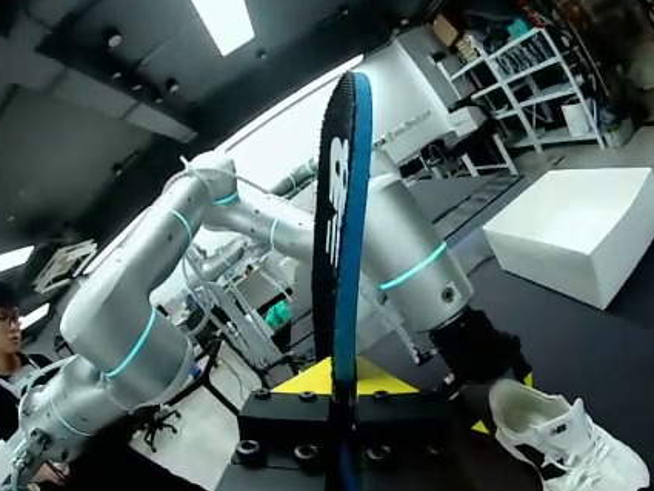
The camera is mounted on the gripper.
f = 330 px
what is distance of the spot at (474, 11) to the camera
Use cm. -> That's 252.8 centimetres.
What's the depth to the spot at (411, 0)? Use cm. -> Depth: 375.1 centimetres.
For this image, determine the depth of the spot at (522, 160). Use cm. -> It's roughly 360.4 centimetres from the lens.
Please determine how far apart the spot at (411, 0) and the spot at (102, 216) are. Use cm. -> I get 612.5 centimetres.
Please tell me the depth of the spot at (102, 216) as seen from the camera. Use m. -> About 4.619 metres.
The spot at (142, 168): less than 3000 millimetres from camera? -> no
